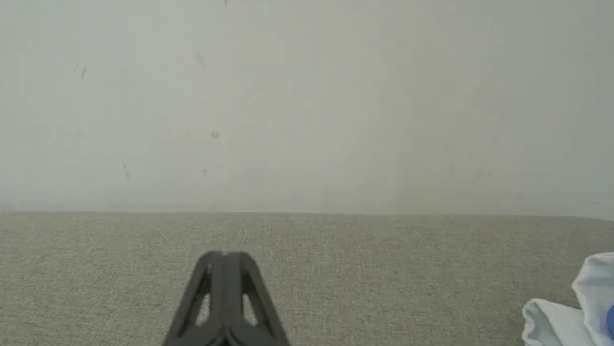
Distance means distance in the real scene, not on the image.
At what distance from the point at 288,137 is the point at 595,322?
35.9 cm

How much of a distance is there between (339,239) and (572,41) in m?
0.310

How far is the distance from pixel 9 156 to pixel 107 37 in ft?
0.753

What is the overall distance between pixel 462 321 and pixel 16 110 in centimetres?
55.4

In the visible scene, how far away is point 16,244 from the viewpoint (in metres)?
0.383

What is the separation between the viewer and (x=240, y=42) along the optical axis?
51.1 cm

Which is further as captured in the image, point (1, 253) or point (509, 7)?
point (509, 7)

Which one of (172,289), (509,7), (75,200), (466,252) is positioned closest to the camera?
(172,289)

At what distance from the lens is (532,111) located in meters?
0.538

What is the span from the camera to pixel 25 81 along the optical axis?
0.532 meters

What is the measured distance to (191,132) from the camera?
0.556 metres

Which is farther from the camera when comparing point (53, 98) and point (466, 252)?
point (53, 98)

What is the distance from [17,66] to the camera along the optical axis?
0.524 m

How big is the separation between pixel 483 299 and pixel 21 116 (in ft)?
1.819

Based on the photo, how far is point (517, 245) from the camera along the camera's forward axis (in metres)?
0.409

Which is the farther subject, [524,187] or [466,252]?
[524,187]

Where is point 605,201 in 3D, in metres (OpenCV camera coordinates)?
(0.331, 0.033, 0.579)

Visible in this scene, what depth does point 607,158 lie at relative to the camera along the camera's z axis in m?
0.557

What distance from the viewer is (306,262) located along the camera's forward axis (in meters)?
0.367

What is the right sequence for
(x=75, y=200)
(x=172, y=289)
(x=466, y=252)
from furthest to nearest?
1. (x=75, y=200)
2. (x=466, y=252)
3. (x=172, y=289)

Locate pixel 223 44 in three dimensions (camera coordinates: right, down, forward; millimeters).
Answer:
(-93, -140, 512)

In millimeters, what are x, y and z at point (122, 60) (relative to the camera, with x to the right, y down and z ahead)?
(-213, -130, 520)

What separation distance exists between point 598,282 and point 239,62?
38.1 cm
